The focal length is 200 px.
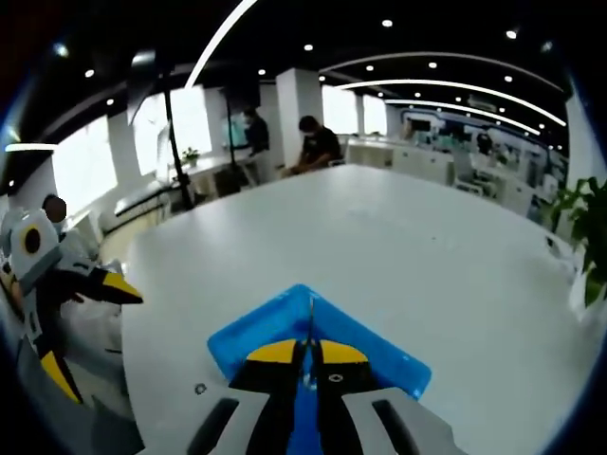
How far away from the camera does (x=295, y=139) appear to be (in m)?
3.58

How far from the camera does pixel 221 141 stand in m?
3.54

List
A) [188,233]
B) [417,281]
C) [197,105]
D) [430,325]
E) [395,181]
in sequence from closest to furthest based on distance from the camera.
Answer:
[430,325], [417,281], [188,233], [395,181], [197,105]

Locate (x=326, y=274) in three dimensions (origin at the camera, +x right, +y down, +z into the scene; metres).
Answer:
(0.033, 0.049, 0.314)

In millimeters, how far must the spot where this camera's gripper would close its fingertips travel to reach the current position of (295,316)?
105

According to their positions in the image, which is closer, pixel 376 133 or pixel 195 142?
pixel 195 142

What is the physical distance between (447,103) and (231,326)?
21.925 feet

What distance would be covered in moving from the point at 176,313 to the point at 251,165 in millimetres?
2157

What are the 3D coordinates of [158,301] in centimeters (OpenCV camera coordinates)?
(-25.2, 10.1, 26.8)

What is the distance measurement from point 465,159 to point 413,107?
16.371 ft

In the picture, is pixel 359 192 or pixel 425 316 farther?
pixel 359 192

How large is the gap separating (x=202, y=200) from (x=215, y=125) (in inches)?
87.63

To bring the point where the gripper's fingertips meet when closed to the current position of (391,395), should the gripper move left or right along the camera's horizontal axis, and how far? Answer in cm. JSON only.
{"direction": "right", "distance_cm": 2.4}

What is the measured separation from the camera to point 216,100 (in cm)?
306.9

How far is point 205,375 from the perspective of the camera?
0.17m

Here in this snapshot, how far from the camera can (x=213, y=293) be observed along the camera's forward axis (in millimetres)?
288

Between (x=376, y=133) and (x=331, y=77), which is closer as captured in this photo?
(x=331, y=77)

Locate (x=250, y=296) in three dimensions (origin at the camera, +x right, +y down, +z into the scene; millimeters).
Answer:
(-81, 78, 282)

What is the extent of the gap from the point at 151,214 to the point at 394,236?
440.7 centimetres

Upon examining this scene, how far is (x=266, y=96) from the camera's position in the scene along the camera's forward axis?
355.3 centimetres

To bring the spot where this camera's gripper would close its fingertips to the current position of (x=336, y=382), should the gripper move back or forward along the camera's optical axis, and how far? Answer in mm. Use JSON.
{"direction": "back", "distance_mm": 64}

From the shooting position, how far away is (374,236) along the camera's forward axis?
1.316ft

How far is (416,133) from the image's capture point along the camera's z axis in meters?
3.82

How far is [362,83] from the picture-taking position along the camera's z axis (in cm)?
373.0

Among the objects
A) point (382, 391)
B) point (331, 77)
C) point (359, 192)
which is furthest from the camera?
point (331, 77)

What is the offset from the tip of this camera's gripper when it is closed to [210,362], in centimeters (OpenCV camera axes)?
(-11.6, 7.8, 6.0)

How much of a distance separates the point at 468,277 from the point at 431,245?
0.11 meters
